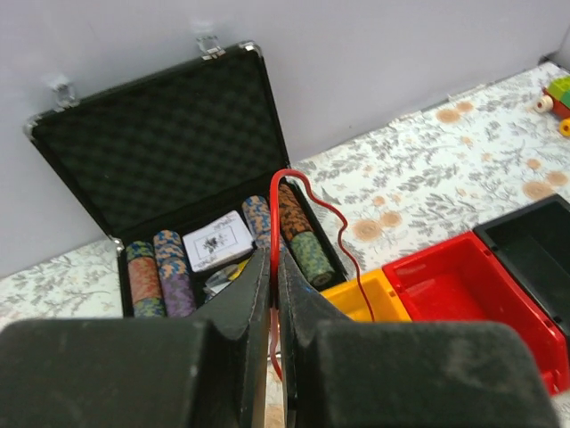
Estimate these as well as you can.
I'm trying to figure out how much farther back the point at (468, 139) is than the point at (414, 267). Any idea?
A. 3.7 centimetres
B. 18.0 centimetres
C. 8.2 centimetres
D. 1.7 centimetres
-> B
Compute the norm of the vector from the point at (208, 168) to the point at (414, 267).
A. 47.3 centimetres
B. 31.7 centimetres
-> B
The point at (556, 103) — depth?
A. 58.4 centimetres
B. 11.2 centimetres
C. 33.7 centimetres
D. 19.5 centimetres
-> A
From this vantage point, how far off is the point at (232, 204)?
A. 161.6 centimetres
B. 55.1 centimetres
C. 78.8 centimetres
D. 112.9 centimetres
-> B
What is the depth value of the point at (208, 168)?
A. 52.5 centimetres
B. 31.5 centimetres
C. 18.9 centimetres
D. 11.4 centimetres
-> A
What's the distance from my viewpoint to the point at (292, 165)?
A. 30.5 centimetres
B. 263.9 centimetres
C. 128.6 centimetres
D. 62.6 centimetres
-> D
Tell me the distance from the viewpoint to the point at (324, 185).
A. 93.7 centimetres
B. 23.3 centimetres
C. 37.1 centimetres
D. 59.0 centimetres
-> D
